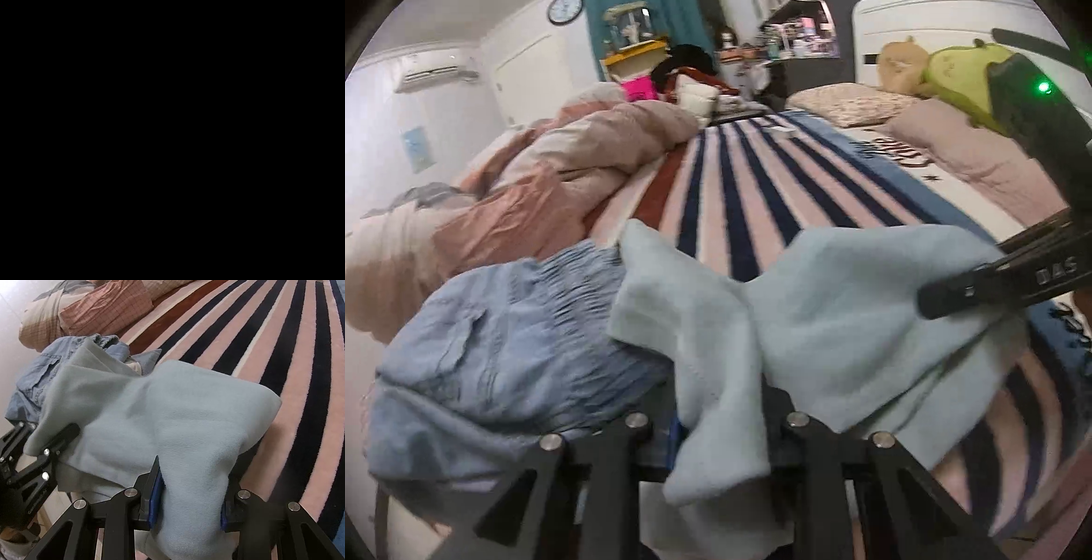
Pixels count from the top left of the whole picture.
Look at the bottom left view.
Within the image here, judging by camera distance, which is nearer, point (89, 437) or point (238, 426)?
point (238, 426)

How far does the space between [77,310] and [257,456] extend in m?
0.54

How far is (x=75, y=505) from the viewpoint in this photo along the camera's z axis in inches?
2.66

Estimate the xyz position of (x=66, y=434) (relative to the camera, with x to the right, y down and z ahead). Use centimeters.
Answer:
(-11.4, 1.6, 15.6)

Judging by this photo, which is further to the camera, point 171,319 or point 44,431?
point 171,319

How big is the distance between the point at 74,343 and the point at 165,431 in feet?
0.96

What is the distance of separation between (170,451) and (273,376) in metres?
0.17

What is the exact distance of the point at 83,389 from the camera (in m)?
0.17

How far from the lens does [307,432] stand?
5.47 inches

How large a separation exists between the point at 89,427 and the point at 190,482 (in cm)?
13.5

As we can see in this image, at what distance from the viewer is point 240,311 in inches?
11.72

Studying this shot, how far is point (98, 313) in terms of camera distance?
382mm

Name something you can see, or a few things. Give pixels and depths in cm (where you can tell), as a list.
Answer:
- light blue fleece pants [161, 417]: 12.6 cm
- blue denim garment [36, 379]

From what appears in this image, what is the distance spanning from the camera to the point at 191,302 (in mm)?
395

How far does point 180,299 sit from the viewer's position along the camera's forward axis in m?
0.43

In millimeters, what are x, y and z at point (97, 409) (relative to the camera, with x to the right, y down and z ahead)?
(-84, -11, 177)

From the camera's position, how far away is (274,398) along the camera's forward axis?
4.74 inches

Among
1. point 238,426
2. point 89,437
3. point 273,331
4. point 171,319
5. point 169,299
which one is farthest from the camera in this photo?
point 169,299
